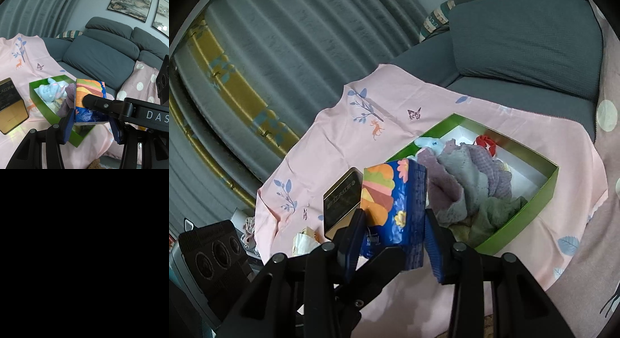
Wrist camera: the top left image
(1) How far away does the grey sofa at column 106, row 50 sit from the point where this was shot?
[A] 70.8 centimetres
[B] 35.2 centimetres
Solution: A
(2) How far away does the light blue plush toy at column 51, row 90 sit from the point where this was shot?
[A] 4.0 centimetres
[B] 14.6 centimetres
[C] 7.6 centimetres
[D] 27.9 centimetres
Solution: D
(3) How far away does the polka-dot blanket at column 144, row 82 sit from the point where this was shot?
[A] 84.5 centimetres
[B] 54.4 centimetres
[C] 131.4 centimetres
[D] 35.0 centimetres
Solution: B
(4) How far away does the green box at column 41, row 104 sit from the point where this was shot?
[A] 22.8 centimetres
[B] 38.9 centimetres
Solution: A
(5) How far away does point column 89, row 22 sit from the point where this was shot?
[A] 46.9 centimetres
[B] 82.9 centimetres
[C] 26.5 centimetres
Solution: B
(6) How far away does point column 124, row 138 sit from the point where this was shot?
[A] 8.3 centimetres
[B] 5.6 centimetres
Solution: B
